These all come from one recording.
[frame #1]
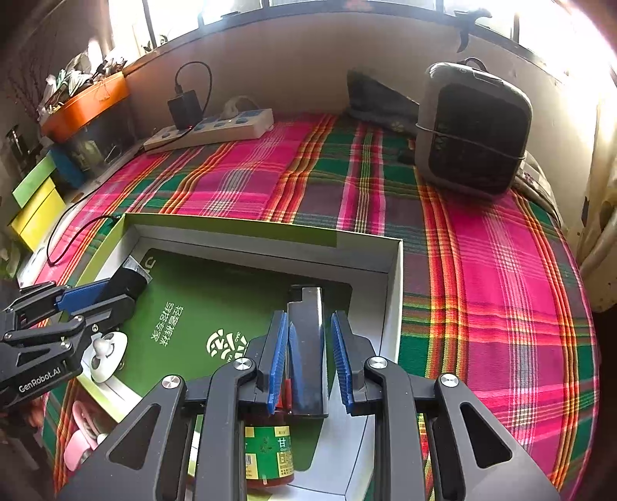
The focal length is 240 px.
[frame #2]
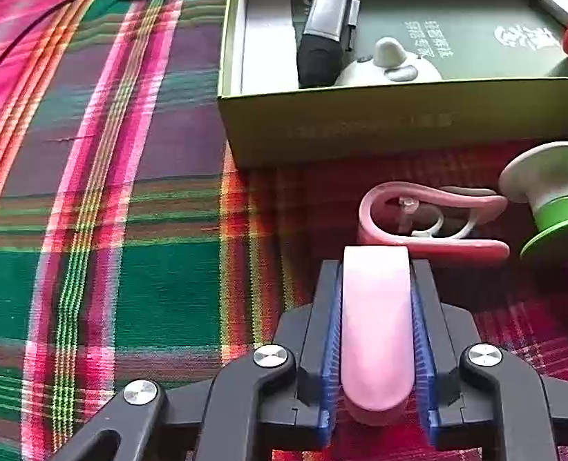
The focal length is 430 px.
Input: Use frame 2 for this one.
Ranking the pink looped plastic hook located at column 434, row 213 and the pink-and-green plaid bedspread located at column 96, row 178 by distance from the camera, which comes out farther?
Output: the pink-and-green plaid bedspread
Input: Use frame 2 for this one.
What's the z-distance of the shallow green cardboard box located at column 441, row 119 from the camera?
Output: approximately 14 cm
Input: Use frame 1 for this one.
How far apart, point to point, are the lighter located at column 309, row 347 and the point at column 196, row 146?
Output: approximately 37 cm
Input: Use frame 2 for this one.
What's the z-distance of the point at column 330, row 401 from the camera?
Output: approximately 8 cm
